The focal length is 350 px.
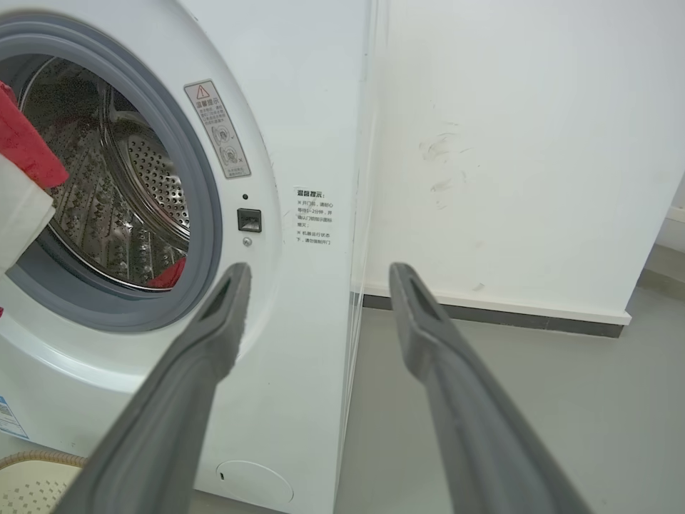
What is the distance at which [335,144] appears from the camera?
26.4cm

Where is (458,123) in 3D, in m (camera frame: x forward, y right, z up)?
(0.810, 0.260, 0.303)

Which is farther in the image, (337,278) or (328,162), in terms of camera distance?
(337,278)

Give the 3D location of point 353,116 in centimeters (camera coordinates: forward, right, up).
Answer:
(25.4, 0.7, 10.2)

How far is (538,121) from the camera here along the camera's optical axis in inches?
30.91

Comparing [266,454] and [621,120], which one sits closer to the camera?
[266,454]

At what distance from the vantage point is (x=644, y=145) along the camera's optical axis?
775 mm

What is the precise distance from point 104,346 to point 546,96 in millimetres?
932

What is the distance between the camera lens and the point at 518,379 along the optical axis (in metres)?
0.821

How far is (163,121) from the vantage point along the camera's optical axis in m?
0.289

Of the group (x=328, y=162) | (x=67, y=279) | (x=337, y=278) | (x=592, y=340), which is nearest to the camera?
(x=328, y=162)

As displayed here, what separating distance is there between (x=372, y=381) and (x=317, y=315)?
1.679 ft

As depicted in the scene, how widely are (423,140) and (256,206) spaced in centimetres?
62.8

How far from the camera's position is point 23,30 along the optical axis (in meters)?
0.272

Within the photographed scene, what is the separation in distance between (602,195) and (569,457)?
559 mm

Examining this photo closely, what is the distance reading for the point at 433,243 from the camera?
3.070 ft

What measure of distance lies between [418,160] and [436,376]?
2.739 ft

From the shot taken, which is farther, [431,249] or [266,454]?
[431,249]

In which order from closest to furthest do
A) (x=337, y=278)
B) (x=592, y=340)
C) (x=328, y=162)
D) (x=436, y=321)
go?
(x=436, y=321) < (x=328, y=162) < (x=337, y=278) < (x=592, y=340)

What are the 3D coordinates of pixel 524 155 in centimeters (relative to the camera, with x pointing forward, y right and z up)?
(81.8, 40.9, 22.9)

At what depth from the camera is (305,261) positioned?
311 mm

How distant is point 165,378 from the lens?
69 mm

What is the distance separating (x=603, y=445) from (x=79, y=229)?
39.53 inches
